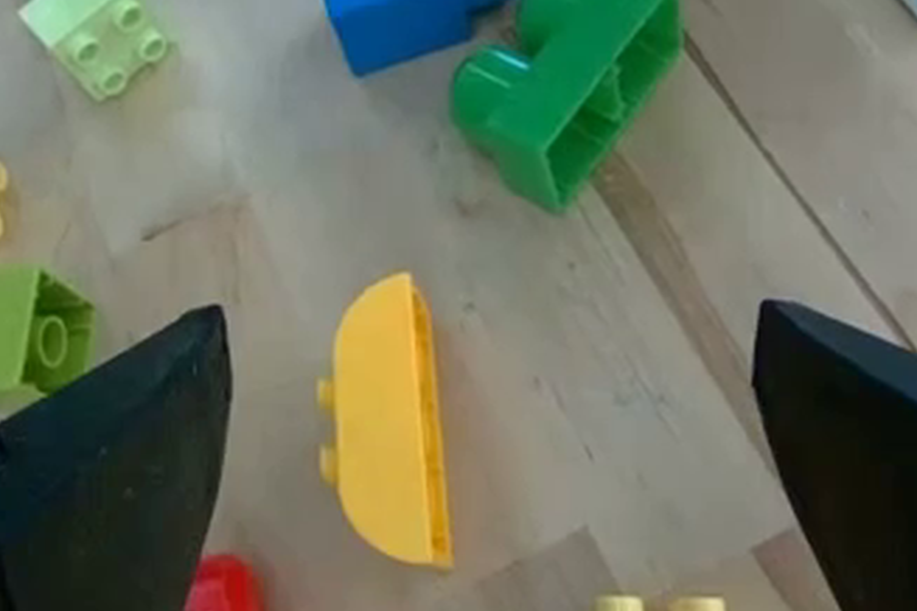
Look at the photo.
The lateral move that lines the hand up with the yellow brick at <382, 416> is 2.1 cm left.
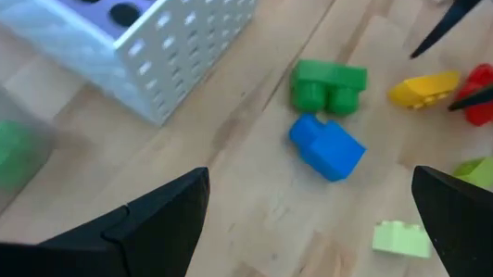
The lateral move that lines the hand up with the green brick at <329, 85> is 2.6 cm right.
